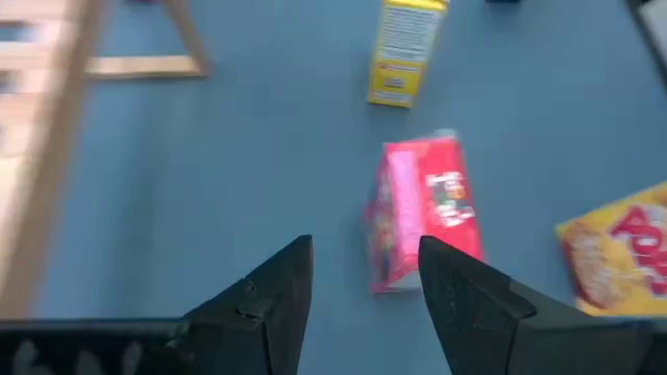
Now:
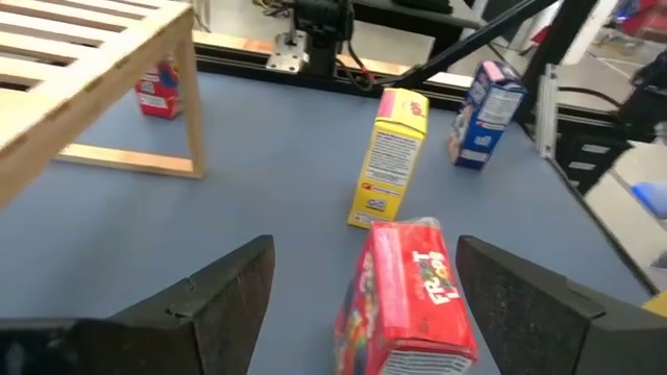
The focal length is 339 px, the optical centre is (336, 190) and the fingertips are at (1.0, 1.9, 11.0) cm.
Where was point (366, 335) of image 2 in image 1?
[389, 242]
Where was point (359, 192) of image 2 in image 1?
[375, 72]
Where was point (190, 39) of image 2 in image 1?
out of view
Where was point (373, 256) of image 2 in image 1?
[391, 180]
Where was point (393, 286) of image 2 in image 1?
[409, 216]
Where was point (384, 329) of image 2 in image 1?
[402, 256]
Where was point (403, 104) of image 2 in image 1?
out of view
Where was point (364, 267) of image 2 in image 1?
[383, 182]
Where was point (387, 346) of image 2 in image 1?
[405, 268]
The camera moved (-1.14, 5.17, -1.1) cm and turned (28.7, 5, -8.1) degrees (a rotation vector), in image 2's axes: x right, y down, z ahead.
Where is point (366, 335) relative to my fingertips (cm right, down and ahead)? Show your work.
Same point in image 1: (389, 242)
Lens distortion: small
Corrected for the turn = (389, 242) rotated by (-28.7, -5, 8.1) degrees = (344, 454)
Disparity in y = 454 − 335 = 119 px
Pixels from centre = 454 − 190 = 264 px
Depth = (focal length × move down − pixels from centre × move ahead) ÷ disparity = (339 × 5.17 − 264 × (-1.1)) ÷ 119 = (1752.63 − (-290.4)) ÷ 119 = 2043.03 ÷ 119 = 17.2 cm
Right of the camera = (x − centre x) × depth ÷ focal length = (366 − 336) × 17.2 ÷ 339 = 1.5 cm
Down from the camera = (y − centre y) × depth ÷ focal length = (335 − 190) × 17.2 ÷ 339 = 7.4 cm
From the fingertips = (right, down, depth) − fingertips = (1.5, 7.4, 17.2) − (1.0, 1.9, 11.0) = (0.5, 5.5, 6.2) cm
Between the fingers? no
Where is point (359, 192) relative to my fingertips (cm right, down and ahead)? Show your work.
Same point in image 1: (375, 72)
Lens distortion: small
Corrected for the turn = (375, 72) rotated by (-28.7, -5, 8.1) degrees = (347, 251)
Disparity in y = 251 − 192 = 59 px
Pixels from centre = 251 − 190 = 61 px
Depth = (focal length × move down − pixels from centre × move ahead) ÷ disparity = (339 × 5.17 − 61 × (-1.1)) ÷ 59 = (1752.63 − (-67.1)) ÷ 59 = 1819.73 ÷ 59 = 30.8 cm
Right of the camera = (x − centre x) × depth ÷ focal length = (359 − 336) × 30.8 ÷ 339 = 2.1 cm
Down from the camera = (y − centre y) × depth ÷ focal length = (192 − 190) × 30.8 ÷ 339 = 0.2 cm
From the fingertips = (right, down, depth) − fingertips = (2.1, 0.2, 30.8) − (1.0, 1.9, 11.0) = (1.1, -1.7, 19.8) cm
Between the fingers? no
